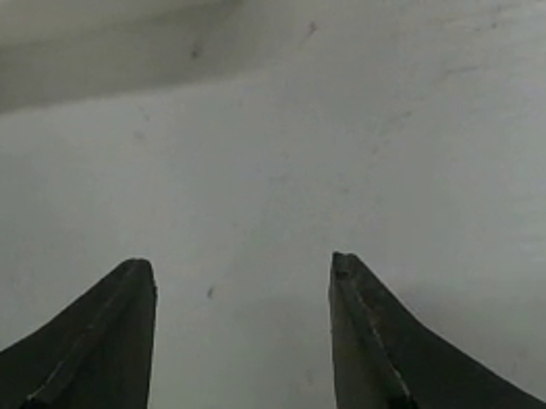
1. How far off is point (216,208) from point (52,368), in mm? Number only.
121
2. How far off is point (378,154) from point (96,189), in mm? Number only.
81
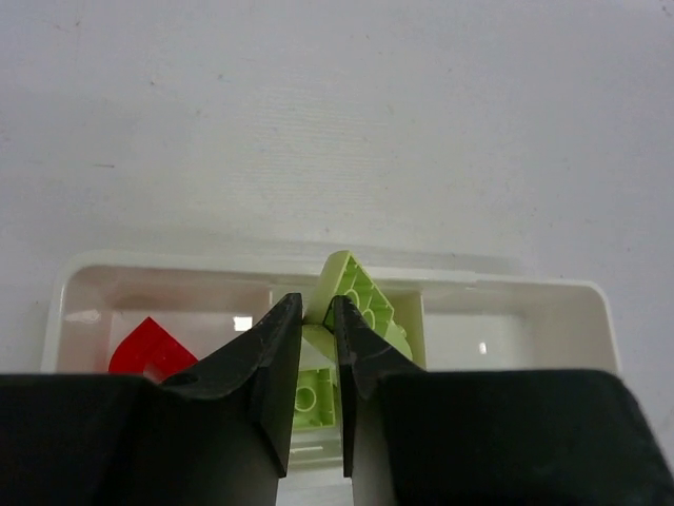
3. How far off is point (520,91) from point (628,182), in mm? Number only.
135
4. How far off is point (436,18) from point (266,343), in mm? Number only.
368
